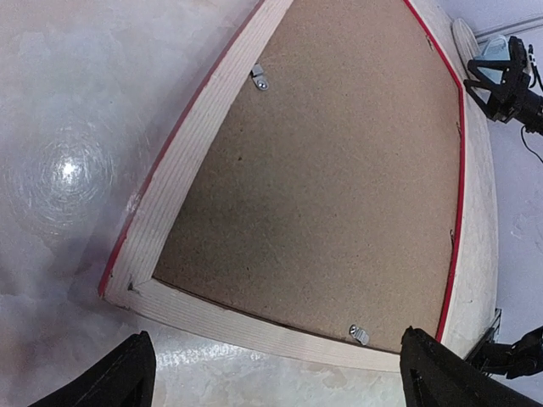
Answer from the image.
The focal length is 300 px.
Q1. Where along the depth axis is the spot at (193,47), counting from the camera?
A1. It's roughly 0.15 metres from the lens.

Q2. distance from camera to the spot at (251,269)?
A2. Maybe 0.15 metres.

Q3. Check: the spot at (215,61) nearer than 0.27 metres to camera? True or false?
A3. True

Q4. How far is the spot at (305,173) from where the picture was taken?
A4. It's about 0.17 metres away.

